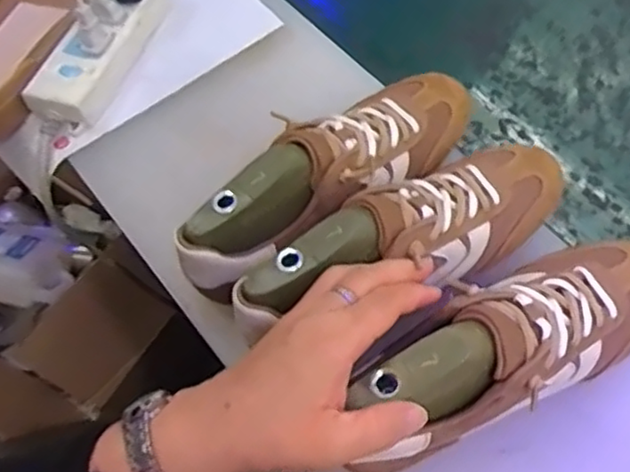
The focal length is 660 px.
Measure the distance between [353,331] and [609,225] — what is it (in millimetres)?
292

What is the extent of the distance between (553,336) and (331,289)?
5.20 inches

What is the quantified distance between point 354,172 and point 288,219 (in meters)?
0.054

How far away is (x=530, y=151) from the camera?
18.23 inches

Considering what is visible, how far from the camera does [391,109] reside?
1.622 ft

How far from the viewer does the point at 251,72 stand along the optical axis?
2.001ft

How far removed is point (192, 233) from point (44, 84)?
0.246 m

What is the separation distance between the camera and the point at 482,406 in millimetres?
371

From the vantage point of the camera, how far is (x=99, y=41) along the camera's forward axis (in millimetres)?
591

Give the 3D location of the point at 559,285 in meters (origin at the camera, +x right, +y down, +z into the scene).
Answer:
(0.156, 0.032, 0.402)

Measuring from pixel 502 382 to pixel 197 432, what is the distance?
15.9cm

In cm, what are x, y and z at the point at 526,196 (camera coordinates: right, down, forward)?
(15.0, -2.8, 44.7)

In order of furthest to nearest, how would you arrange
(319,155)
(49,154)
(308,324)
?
(49,154) > (319,155) > (308,324)

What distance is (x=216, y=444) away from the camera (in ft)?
1.094

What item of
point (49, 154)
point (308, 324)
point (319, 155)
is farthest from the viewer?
point (49, 154)

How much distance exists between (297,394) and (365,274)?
81mm

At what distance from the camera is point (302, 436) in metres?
0.332

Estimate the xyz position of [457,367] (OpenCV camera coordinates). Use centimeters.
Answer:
(7.9, 7.1, 35.6)

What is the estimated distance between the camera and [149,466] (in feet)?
1.120

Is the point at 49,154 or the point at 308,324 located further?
the point at 49,154

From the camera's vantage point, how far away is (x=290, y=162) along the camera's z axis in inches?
17.15
